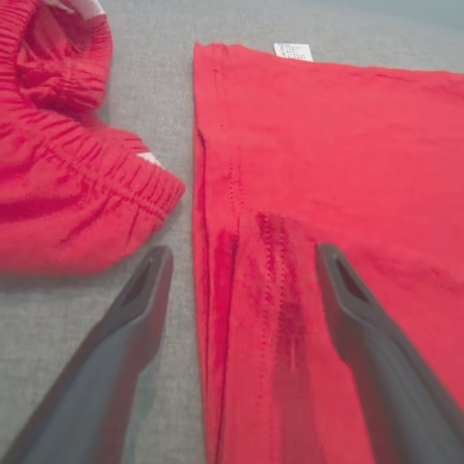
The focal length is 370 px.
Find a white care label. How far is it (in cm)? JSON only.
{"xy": [297, 52], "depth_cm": 26.2}
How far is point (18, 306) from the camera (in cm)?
12.2
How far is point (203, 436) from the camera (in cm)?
11.1
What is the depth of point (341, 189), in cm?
17.3
